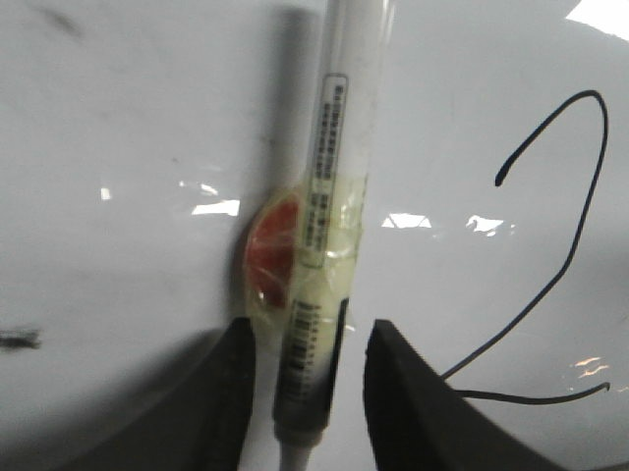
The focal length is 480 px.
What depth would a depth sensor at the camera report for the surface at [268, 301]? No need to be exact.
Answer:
The range from the camera to the surface at [268, 301] is 118 mm.
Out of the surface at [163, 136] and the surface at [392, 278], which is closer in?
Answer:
When the surface at [163, 136] and the surface at [392, 278] are compared by distance to the camera, the closer is the surface at [163, 136].
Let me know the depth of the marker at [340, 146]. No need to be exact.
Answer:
Along the camera's viewing axis, the marker at [340, 146] is 103 mm out.
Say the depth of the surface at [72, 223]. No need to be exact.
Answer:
The camera sees the surface at [72, 223] at a depth of 101 mm.
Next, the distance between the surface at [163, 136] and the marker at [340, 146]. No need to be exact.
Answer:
Between the surface at [163, 136] and the marker at [340, 146], the distance is 38 mm.
